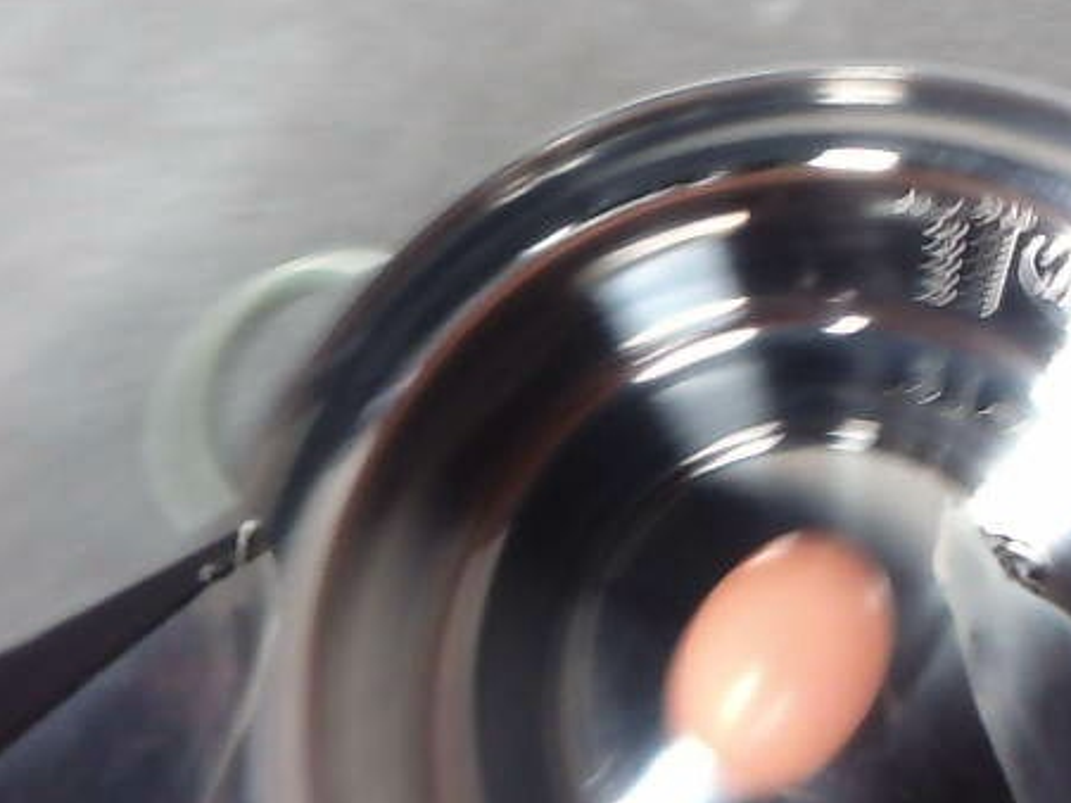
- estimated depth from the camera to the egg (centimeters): 23
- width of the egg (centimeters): 5
